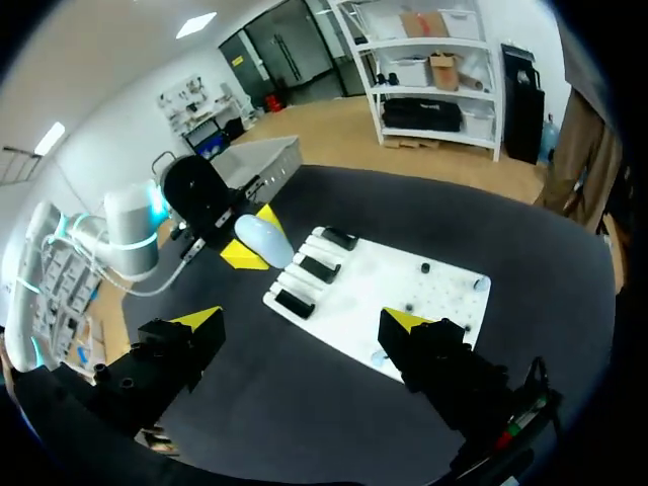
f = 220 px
Question: What's the distance to the point at (345, 210) from the camera position, in cm?
Answer: Around 39.0cm.

Question: Does the camera see the point at (163, 278) at a greater distance than the point at (183, 164)? Return a boolean.
Answer: True

Question: what depth is the point at (414, 108) at
[cm]
Answer: Around 145.7cm.

Question: Checking: how far is the point at (302, 347) from my camera right now, in cm?
Answer: Around 25.6cm.

Question: What is the depth value of the point at (442, 106), in cm?
Answer: Around 133.6cm.

Question: Say the depth of the point at (194, 110). [cm]
Answer: Around 330.4cm.

